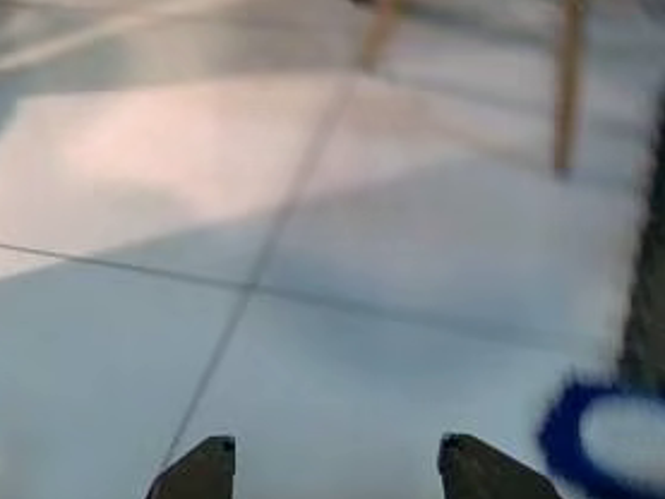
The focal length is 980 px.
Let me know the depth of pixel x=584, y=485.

Around 85.2 cm

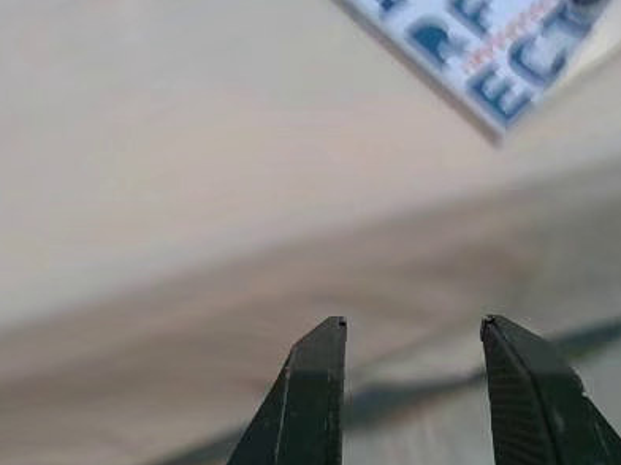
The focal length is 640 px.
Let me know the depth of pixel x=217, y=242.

Around 38.4 cm

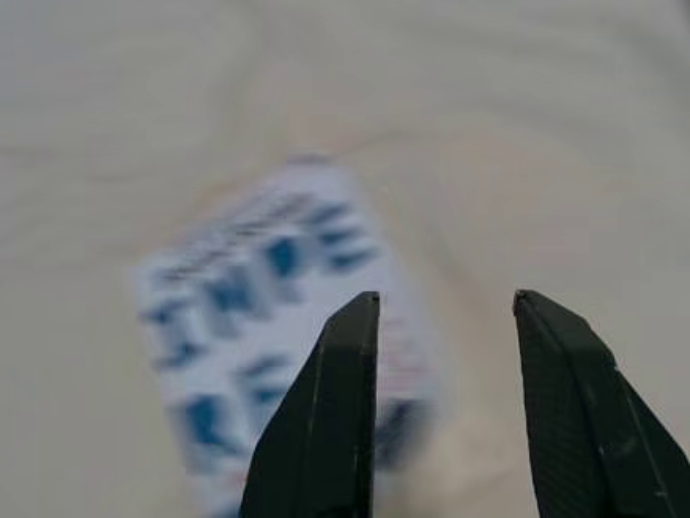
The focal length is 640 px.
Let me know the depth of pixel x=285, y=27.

Around 47.8 cm

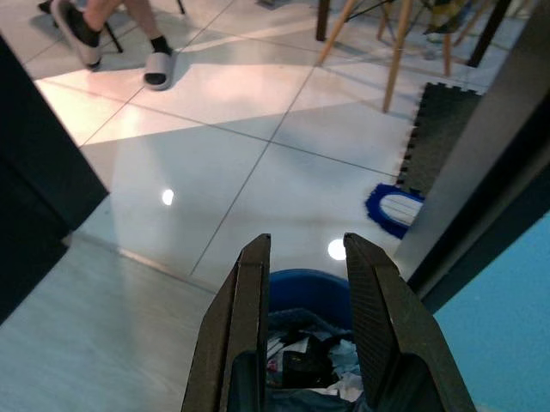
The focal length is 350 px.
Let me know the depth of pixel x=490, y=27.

Around 114.0 cm

